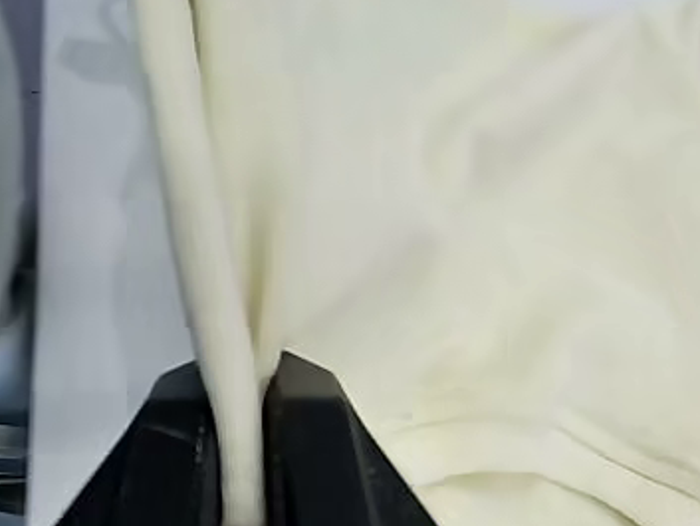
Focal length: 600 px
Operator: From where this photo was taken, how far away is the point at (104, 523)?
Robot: 5.5 cm.
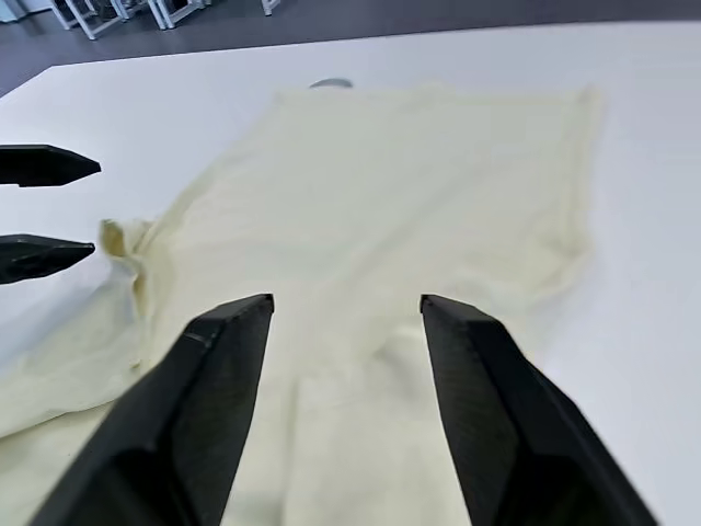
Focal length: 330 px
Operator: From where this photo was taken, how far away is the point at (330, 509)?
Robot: 14.3 cm.
